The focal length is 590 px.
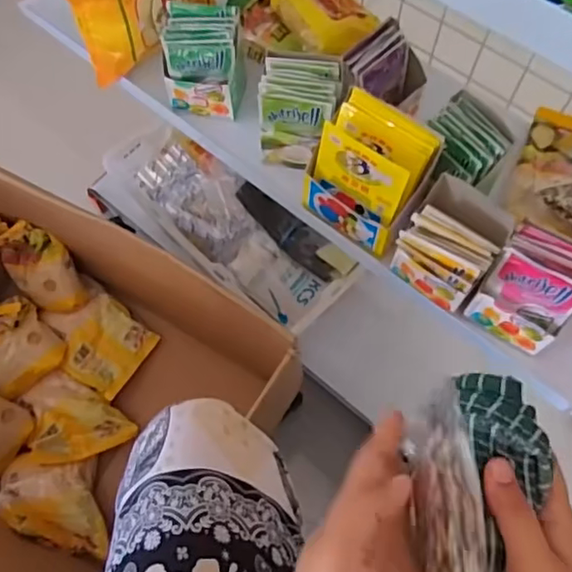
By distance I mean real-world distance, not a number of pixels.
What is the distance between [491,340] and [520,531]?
322 mm

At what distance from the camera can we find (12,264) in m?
1.012

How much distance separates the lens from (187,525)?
48.4 cm

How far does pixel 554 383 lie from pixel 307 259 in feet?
1.461

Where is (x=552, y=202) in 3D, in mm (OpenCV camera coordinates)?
(274, -86, 600)

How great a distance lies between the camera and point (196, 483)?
503 millimetres

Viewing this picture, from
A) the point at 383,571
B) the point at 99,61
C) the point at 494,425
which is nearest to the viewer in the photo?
the point at 383,571

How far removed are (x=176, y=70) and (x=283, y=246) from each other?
35.9 centimetres

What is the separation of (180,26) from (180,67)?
0.154ft

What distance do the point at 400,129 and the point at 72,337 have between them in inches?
28.02

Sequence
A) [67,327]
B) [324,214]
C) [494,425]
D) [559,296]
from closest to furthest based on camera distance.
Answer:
[494,425]
[559,296]
[324,214]
[67,327]

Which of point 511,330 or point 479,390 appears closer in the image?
point 479,390

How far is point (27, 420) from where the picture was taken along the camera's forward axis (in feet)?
3.270

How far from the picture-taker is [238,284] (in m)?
0.966

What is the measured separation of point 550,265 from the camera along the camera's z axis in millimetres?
539

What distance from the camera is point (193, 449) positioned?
527 millimetres

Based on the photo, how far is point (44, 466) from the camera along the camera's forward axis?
959mm

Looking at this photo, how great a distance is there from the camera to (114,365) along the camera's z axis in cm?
102.5

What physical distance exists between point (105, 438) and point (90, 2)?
677 millimetres

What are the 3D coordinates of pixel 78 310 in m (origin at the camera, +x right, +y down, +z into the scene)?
(-0.362, 0.041, 1.023)

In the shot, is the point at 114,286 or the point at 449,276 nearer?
the point at 449,276

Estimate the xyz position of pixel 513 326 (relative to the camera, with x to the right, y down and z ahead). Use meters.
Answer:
(0.223, 0.039, 0.578)

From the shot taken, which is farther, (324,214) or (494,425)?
(324,214)
